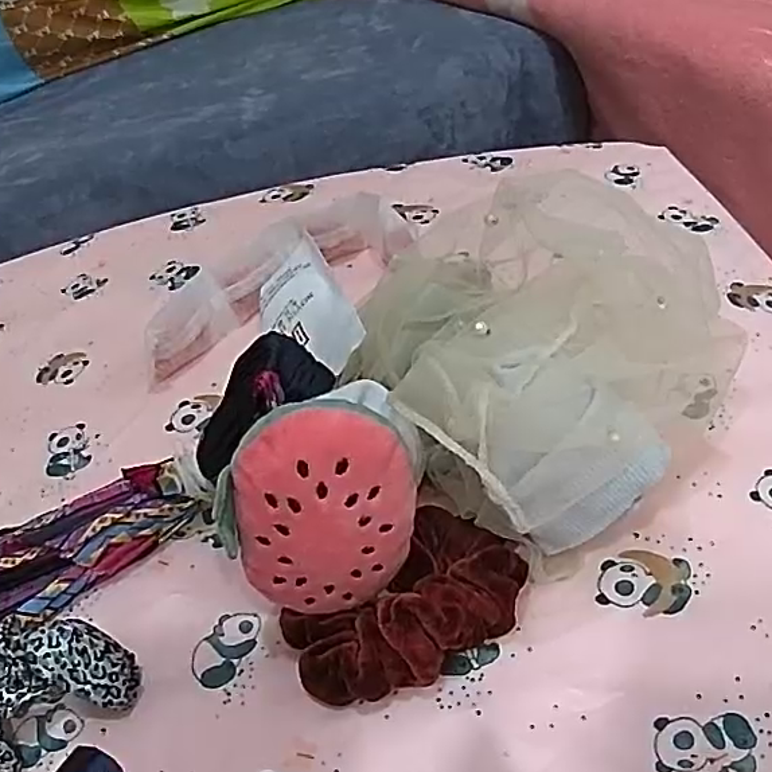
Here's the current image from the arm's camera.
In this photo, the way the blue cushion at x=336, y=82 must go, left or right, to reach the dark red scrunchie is right.
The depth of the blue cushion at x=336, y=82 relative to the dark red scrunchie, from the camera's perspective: farther.
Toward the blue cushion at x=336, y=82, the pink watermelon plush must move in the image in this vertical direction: up.
